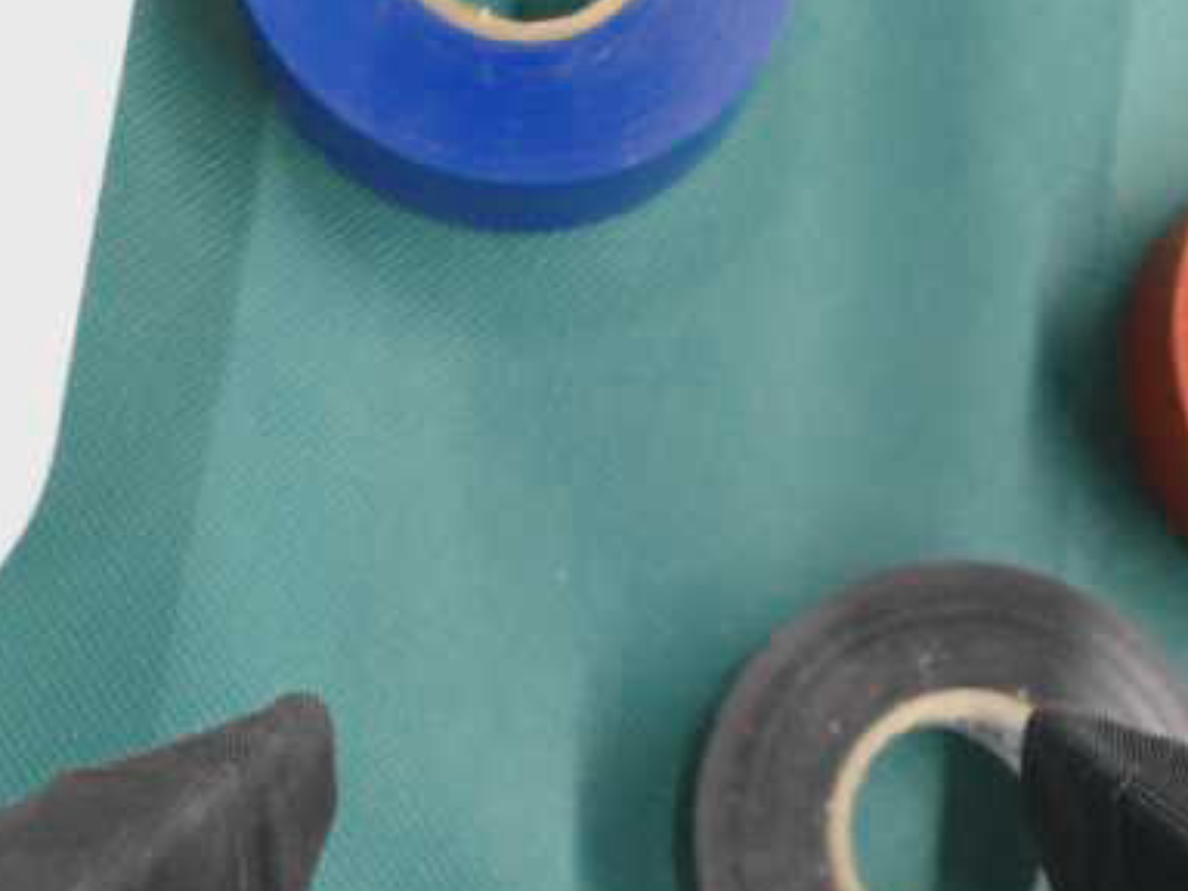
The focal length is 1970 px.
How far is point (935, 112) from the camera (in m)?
0.279
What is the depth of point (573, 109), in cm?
25.2
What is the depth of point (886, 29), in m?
0.279
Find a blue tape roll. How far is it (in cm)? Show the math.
Location: (542, 125)
Endpoints: (279, 85), (750, 85)
Apparent span = 750 - 279 = 471 px
Real span ≈ 6.0 cm
Distance = focal length · real span / apparent span = 1970 · 6.0 / 471 = 25.1 cm
